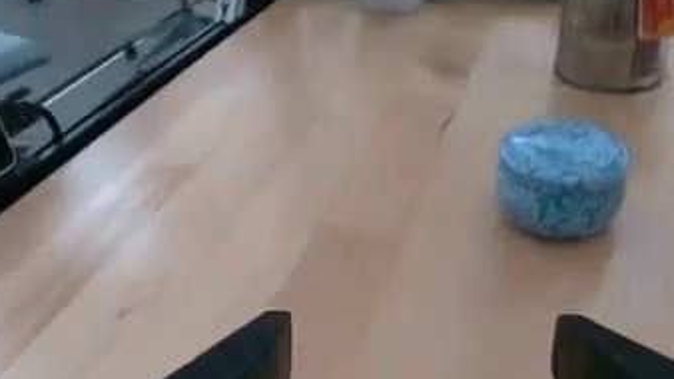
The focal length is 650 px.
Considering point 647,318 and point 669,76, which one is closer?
point 647,318

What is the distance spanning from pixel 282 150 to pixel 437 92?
12.8 cm

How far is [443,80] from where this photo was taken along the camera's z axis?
0.479 metres

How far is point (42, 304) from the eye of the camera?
0.980ft

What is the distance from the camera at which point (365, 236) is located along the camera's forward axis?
1.051 feet

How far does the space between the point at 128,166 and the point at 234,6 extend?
288 mm

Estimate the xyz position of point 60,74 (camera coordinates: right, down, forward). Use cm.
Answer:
(-22.6, -9.3, 54.9)

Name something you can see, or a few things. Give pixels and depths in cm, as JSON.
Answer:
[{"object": "blue disc", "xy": [565, 182], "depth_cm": 28.3}]

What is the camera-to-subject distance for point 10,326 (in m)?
0.287

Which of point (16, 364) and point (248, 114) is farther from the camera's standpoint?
point (248, 114)

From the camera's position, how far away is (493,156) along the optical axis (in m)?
0.378

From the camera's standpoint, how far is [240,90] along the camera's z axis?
1.626 feet

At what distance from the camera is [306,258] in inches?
12.22

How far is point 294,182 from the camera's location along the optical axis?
0.373 meters

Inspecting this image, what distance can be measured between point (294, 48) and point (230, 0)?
0.121 m

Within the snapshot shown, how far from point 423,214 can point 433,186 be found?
1.09 inches

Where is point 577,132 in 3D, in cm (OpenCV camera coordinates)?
(11.6, -2.7, 31.0)
